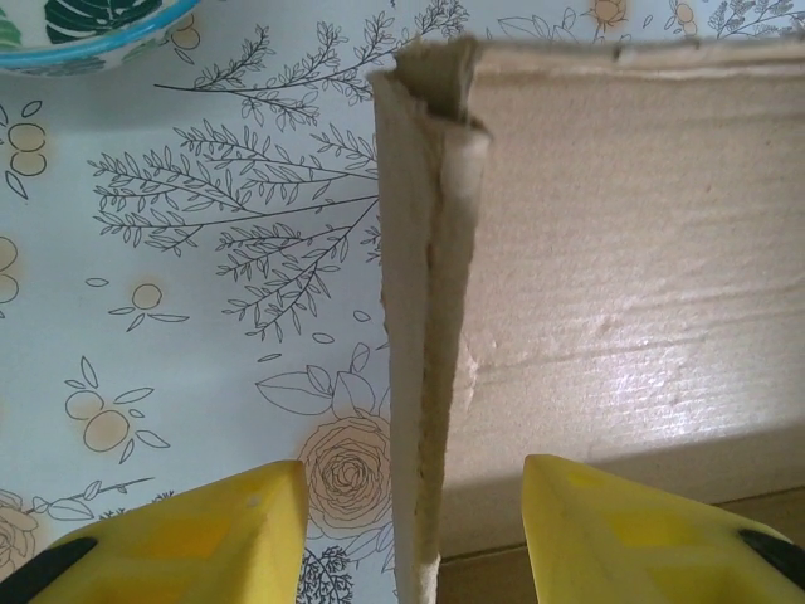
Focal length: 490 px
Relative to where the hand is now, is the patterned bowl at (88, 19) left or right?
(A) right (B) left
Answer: B
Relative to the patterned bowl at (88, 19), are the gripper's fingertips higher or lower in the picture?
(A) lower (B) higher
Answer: A
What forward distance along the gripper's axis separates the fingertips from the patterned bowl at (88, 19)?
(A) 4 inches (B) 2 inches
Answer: A
